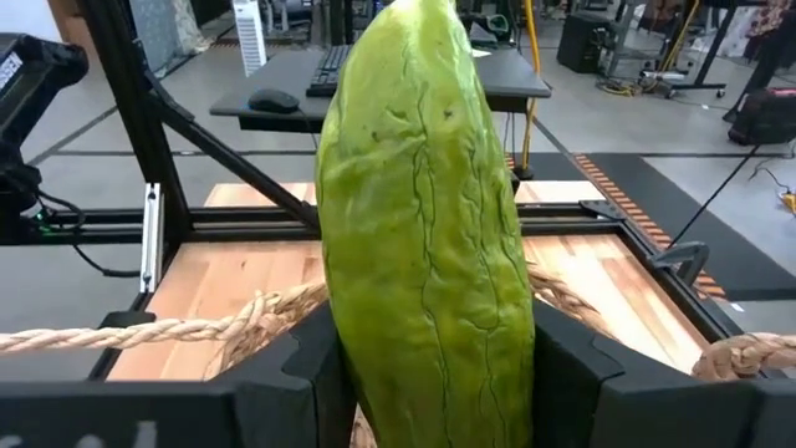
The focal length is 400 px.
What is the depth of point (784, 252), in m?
2.044
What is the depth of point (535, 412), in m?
0.081
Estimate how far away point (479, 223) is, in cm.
7.2
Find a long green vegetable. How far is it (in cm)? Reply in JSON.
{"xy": [427, 279], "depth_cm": 7.1}
